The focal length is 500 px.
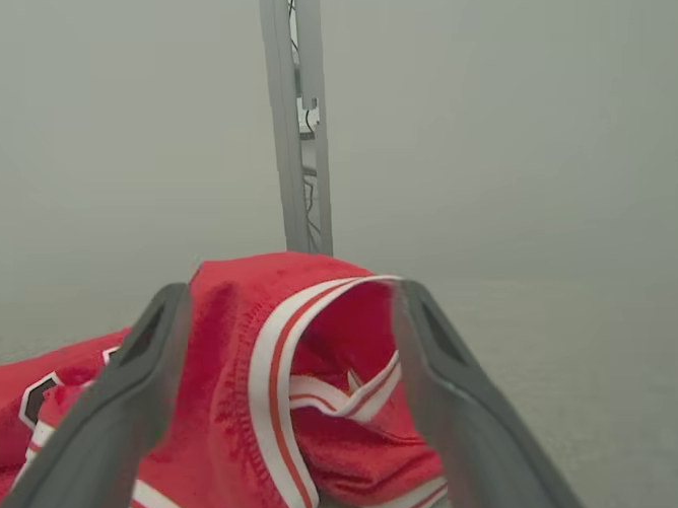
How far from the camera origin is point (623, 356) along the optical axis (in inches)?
13.72

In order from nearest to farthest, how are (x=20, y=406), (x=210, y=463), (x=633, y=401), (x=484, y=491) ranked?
(x=484, y=491) → (x=210, y=463) → (x=20, y=406) → (x=633, y=401)

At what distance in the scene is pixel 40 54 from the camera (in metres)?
0.635

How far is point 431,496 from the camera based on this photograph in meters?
0.236

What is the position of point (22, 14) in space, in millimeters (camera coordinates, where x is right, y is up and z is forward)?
(-428, 324, 612)

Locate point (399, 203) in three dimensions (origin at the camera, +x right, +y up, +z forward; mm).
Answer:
(85, 73, 721)

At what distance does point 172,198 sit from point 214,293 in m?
0.565

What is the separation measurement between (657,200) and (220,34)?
1.997ft

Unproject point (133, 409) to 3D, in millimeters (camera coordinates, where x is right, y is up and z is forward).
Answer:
(-30, -23, 74)

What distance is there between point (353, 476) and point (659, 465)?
152 mm

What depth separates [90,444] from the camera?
0.213 feet

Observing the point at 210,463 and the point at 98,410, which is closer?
the point at 98,410

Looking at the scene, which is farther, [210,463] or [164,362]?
[210,463]

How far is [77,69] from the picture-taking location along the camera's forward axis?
0.644m

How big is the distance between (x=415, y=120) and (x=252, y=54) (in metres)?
0.233

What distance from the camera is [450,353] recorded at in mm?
88

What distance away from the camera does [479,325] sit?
0.386m

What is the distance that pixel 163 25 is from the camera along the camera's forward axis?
619 mm

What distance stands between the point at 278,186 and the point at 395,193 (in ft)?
0.541

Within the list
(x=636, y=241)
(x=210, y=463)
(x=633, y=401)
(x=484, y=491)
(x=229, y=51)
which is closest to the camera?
(x=484, y=491)

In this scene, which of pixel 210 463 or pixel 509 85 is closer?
pixel 210 463

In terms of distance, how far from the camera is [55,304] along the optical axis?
1.499 feet

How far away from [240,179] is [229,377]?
0.545 m
